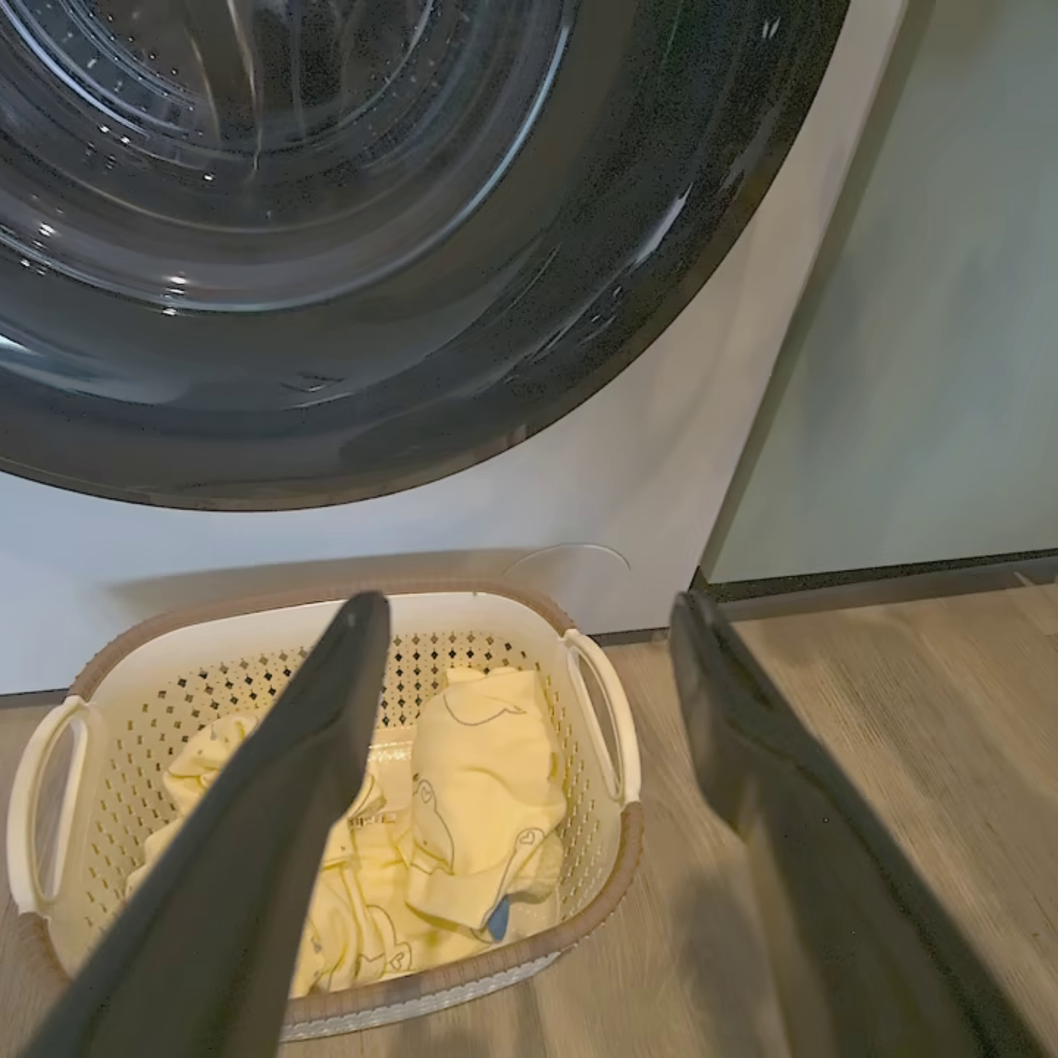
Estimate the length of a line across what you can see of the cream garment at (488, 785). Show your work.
Physical size ≈ 14.6 cm
Endpoints: (477, 932), (497, 671)
Size in pixels = √((497 - 477)² + (932 - 671)²) = 262 px
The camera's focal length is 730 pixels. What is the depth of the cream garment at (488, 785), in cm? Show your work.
Distance = focal length · physical size / size in pixels = 730 · 14.6 / 262 = 40.7 cm
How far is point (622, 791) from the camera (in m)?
0.365
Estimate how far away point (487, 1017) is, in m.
0.423
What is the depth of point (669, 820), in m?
0.523
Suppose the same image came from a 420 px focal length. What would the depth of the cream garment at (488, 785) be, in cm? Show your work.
Distance = focal length · physical size / size in pixels = 420 · 14.6 / 262 = 23.4 cm
